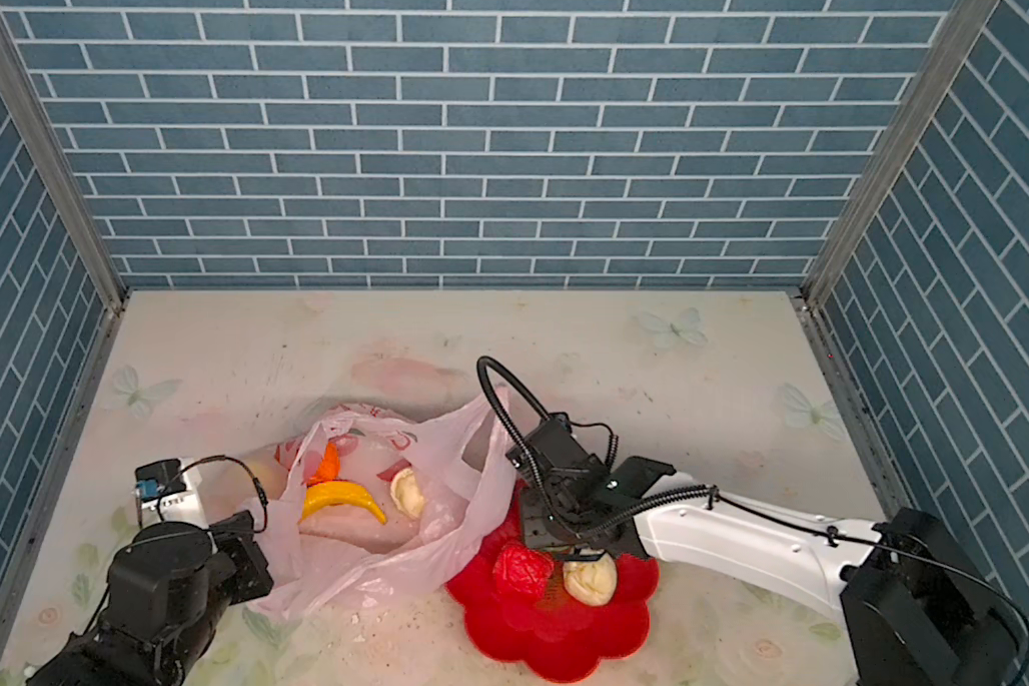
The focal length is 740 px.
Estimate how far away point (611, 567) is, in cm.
87.1
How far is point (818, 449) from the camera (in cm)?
105.9
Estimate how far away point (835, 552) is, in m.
0.500
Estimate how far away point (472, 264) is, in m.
1.238
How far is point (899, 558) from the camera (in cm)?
50.9
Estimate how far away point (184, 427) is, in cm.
106.5
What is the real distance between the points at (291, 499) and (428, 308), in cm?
48.1
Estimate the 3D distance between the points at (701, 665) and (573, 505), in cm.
32.7
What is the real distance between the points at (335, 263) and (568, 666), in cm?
72.5
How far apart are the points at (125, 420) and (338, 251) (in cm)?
41.7
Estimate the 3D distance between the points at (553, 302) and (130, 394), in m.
0.680
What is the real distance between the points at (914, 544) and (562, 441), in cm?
30.0
